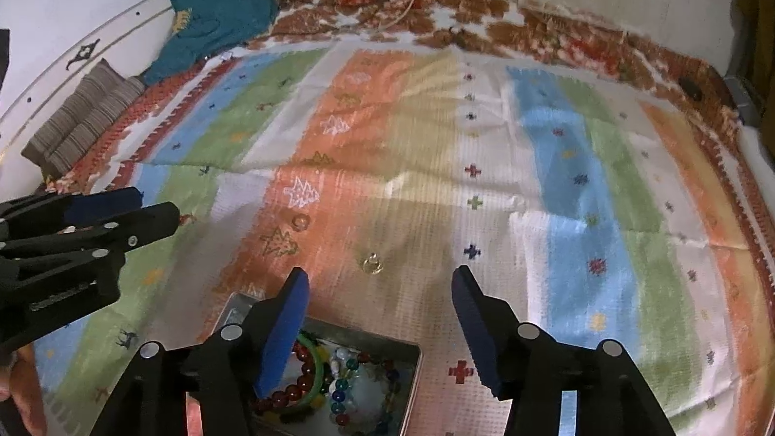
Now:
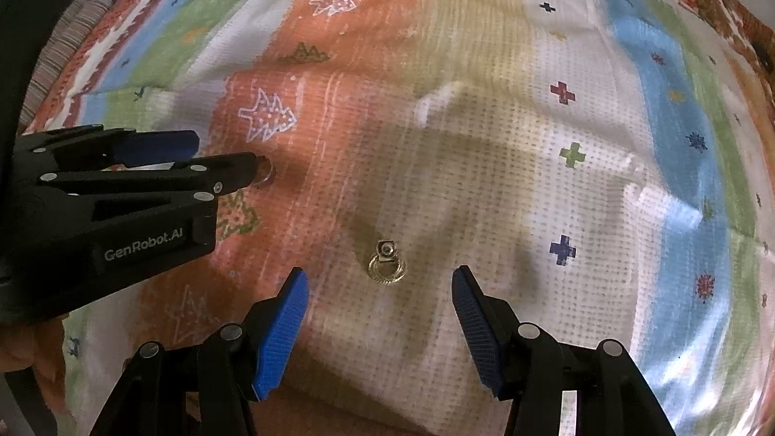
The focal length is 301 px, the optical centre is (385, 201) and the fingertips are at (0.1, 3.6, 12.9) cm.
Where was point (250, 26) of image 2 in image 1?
[280, 136]
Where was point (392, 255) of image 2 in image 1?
[376, 260]
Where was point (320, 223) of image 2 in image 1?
[336, 247]
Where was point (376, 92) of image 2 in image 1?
[364, 180]
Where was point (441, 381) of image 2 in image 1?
[407, 326]
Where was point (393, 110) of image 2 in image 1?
[373, 189]
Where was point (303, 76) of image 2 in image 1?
[323, 171]
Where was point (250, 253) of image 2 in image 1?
[294, 264]
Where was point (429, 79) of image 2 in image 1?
[392, 171]
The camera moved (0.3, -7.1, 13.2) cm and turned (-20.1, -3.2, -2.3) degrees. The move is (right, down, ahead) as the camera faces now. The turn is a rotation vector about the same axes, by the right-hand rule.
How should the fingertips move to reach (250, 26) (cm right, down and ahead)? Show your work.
Match in image 1: (280, 136)
Lens distortion: too large to triangulate
Estimated depth ≈ 21.8 cm
Right of the camera ≈ -12.3 cm
Down from the camera ≈ -15.9 cm
From the fingertips = (right, down, depth) - fingertips = (-12.3, -15.9, 21.8) - (0.1, 3.6, 12.9) = (-12.4, -19.5, 8.9) cm
If I closed now, would that point be between the fingertips? no
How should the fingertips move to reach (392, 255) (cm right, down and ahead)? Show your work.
Match in image 1: (376, 260)
Lens distortion: small
Without the rotation = (376, 260) rotated by (20.1, 3.2, 2.3) degrees = (393, 153)
Parallax in y = 153 - 255 = -102 px
Pixels from centre = 153 - 201 = -48 px
Depth = (focal length · move down - pixels from centre · move ahead) / parallax = (301 · (-7.1) - (-48) · 13.2) / (-102) = (-2137.1 - (-633.6)) / (-102) = -1503.5 / (-102) = 14.7 cm
Right of the camera = (x - centre x) · depth / focal length = (392 - 385) · 14.7 / 301 = 0.3 cm
Down from the camera = (y - centre y) · depth / focal length = (255 - 201) · 14.7 / 301 = 2.6 cm
From the fingertips = (right, down, depth) - fingertips = (0.3, 2.6, 14.7) - (0.1, 3.6, 12.9) = (0.2, -1.0, 1.8) cm
If I closed now, would that point be between the fingertips? no
